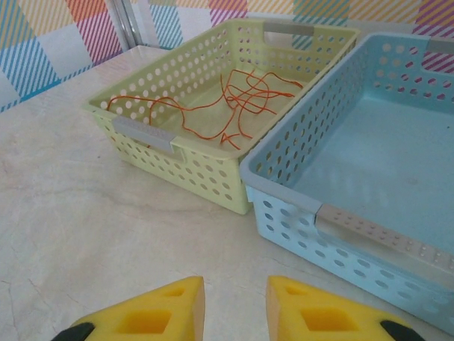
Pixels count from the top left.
Question: When the blue basket at (x=286, y=197) is moved to the yellow basket at (x=145, y=134), does it go right or left in the photo?
Answer: left

Question: To land on the blue basket at (x=286, y=197), should the yellow basket at (x=145, y=134) move up or down on screen?
Answer: down

